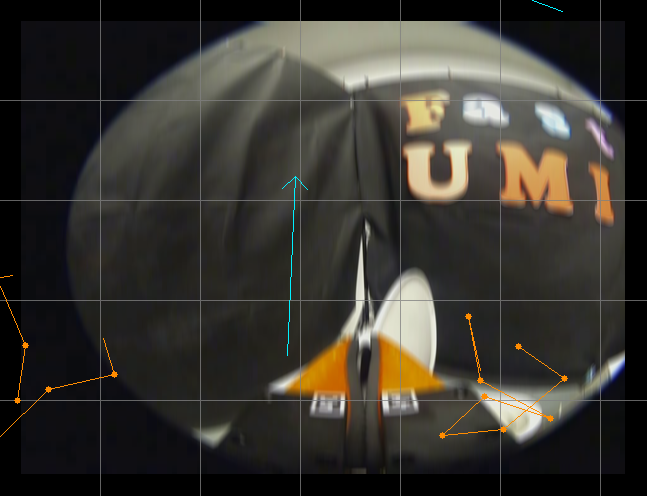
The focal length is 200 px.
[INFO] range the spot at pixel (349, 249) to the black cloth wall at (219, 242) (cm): 67.8
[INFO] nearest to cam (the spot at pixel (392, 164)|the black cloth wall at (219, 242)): black cloth wall at (219, 242)
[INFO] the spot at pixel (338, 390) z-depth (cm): 7.5
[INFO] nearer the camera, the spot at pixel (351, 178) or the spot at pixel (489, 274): spot at pixel (489, 274)
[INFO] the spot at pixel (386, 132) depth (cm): 94.0
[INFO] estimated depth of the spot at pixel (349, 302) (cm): 114.4
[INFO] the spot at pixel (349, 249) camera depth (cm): 108.9
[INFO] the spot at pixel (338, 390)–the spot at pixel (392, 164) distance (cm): 115.4
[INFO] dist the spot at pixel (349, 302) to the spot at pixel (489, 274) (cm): 78.7
